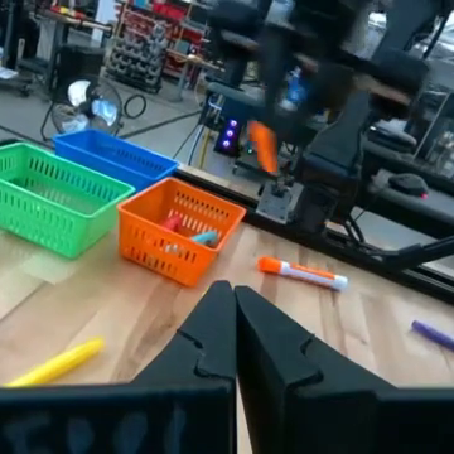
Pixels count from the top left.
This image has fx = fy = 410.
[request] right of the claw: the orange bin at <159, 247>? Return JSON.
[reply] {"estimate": false}
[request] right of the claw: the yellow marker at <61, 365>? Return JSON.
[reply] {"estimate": false}
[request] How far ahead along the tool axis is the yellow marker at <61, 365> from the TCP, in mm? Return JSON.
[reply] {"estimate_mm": 129}
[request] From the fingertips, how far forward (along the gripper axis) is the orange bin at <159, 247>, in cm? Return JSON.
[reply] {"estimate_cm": 28.1}
